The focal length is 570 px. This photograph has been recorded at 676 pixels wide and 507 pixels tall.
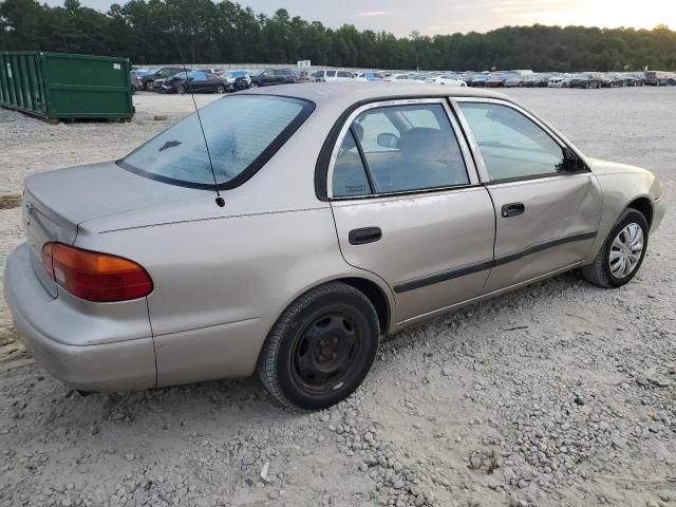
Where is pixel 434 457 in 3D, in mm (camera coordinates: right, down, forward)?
(440, 931, 2600)

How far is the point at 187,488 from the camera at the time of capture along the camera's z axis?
2.39 metres

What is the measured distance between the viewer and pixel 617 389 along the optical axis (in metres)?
3.17

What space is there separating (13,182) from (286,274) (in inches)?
295

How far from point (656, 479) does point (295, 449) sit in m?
1.60

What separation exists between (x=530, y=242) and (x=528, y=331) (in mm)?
627

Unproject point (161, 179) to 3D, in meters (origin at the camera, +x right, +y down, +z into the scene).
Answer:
(-0.87, -0.37, 2.81)

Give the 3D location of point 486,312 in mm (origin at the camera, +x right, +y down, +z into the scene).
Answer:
(1071, 423, 4117)

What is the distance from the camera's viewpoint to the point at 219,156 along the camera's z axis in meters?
2.87

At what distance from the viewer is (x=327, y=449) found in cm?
265

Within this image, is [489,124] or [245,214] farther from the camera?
[489,124]

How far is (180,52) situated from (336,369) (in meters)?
1.73

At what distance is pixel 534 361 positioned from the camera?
3451mm

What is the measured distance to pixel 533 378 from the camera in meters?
3.26

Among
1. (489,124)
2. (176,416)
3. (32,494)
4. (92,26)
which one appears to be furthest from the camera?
(92,26)

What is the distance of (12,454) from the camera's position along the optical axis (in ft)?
8.36

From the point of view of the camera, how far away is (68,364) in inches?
87.7

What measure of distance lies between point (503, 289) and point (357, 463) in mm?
1647

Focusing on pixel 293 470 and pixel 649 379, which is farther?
pixel 649 379

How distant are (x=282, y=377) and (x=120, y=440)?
80 centimetres

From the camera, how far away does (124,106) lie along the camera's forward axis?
54.2 ft

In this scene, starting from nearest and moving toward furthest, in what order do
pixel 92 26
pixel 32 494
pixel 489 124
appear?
pixel 32 494
pixel 489 124
pixel 92 26

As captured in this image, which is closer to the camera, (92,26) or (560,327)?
(560,327)
